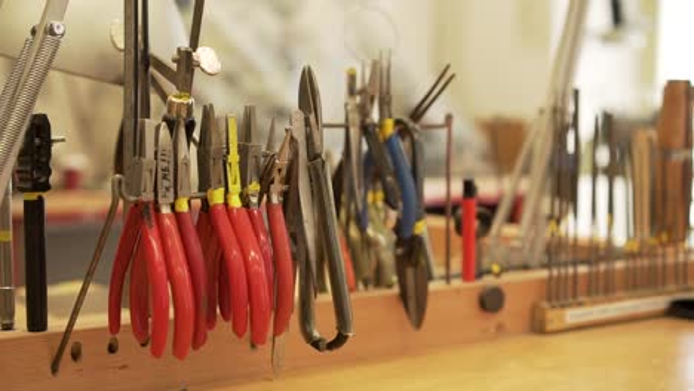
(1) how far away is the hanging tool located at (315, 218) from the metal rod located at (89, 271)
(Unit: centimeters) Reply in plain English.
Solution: approx 14.8 centimetres
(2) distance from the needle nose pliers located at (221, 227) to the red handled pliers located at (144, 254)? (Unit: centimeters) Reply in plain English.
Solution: The distance is about 5.1 centimetres.
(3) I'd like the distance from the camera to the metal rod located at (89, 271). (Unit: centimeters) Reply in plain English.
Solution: Estimated at 82.4 centimetres.
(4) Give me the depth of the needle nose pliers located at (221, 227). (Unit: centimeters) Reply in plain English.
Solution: Roughly 80.7 centimetres.
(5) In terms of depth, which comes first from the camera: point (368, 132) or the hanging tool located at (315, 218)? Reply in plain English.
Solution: It's the hanging tool located at (315, 218).
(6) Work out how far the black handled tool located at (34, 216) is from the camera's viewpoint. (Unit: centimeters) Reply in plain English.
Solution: The depth is 83.5 centimetres.
